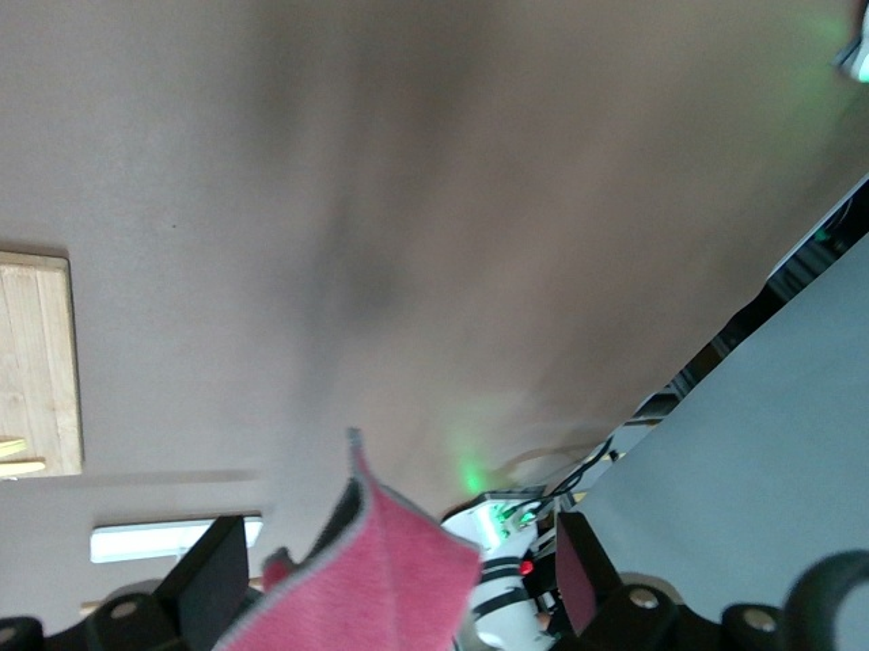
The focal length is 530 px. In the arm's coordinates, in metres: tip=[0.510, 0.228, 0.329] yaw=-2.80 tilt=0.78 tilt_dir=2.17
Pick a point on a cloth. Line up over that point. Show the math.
Cloth: at (384, 582)
Going straight down, the gripper lands at: (307, 76)
Gap right in the picture ≈ -0.012 m, ignoring height (the point only appears right of the landing spot because of the viewpoint)
Gap up in the picture ≈ -0.097 m
Picture right, in the arm's axes = (cos(yaw), sin(yaw)) = (cos(-2.80), sin(-2.80)) = (-0.942, -0.335)
Picture up, in the arm's axes = (-sin(yaw), cos(yaw)) = (0.335, -0.942)
Move = gap right * picture right + gap up * picture up = -0.012 * (-0.942, -0.335) + (-0.097) * (0.335, -0.942) = (-0.021, 0.095) m
New position = tip + move = (0.510, 0.228) + (-0.021, 0.095) = (0.489, 0.323) m
Distance to move = sqrt((-0.021)^2 + 0.095^2) = 0.097 m
Lined up already (within 0.02 m)? 0.097 >= 0.02, so no
